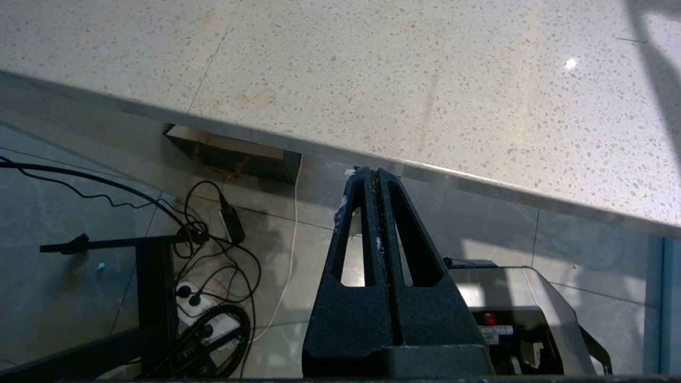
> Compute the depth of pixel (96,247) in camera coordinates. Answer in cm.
The camera is 104.7 centimetres from pixel (96,247).
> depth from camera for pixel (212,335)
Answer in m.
Maybe 1.011 metres.
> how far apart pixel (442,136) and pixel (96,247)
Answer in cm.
Somewhere around 116.8 centimetres.
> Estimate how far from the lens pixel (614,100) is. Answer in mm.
Around 273 millimetres.
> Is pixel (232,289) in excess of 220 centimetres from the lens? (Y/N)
N.
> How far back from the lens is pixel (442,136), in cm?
Approximately 26.5 centimetres.
